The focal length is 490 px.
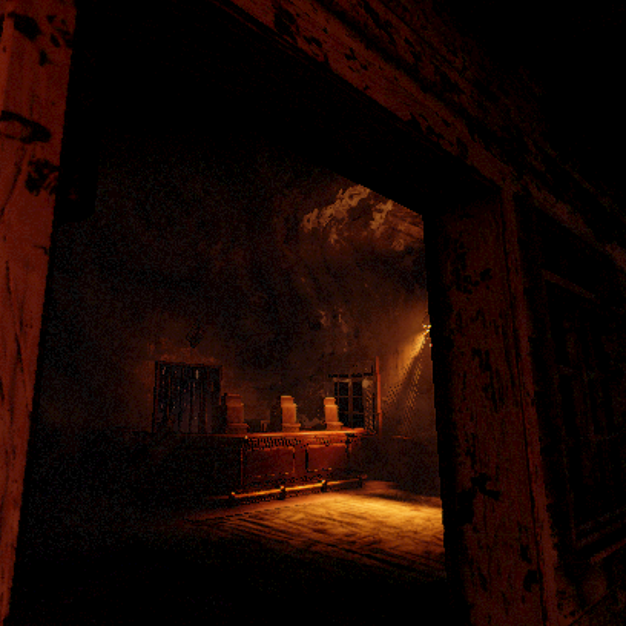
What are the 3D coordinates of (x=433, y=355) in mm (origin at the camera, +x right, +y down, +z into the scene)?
(439, 155, 1938)

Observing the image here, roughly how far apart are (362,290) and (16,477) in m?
10.6

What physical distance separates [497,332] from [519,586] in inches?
31.4

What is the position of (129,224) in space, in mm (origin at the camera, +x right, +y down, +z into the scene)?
(-2672, -1282, 6784)

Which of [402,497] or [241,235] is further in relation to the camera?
[402,497]

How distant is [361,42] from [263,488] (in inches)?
281

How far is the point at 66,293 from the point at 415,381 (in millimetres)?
6827

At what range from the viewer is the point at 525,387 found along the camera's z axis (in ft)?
5.75

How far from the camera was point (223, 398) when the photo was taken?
24.8 feet

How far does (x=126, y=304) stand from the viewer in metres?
9.25

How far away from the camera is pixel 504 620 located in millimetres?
1690

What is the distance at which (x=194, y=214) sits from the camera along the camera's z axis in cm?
648

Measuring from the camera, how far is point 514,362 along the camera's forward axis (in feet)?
5.78

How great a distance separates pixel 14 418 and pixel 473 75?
7.18 ft

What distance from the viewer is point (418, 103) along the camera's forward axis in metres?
1.46

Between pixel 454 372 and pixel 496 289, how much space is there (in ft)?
1.08

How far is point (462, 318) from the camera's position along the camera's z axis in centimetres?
190

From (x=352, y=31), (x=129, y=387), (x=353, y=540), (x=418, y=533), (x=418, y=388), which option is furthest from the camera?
(x=418, y=388)

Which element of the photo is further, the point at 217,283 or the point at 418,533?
the point at 217,283

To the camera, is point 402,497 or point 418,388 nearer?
point 402,497

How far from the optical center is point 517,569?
1.68 meters

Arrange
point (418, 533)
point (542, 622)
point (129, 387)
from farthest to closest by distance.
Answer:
1. point (129, 387)
2. point (418, 533)
3. point (542, 622)

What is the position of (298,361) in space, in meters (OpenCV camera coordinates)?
(-0.42, 1.17, 12.15)
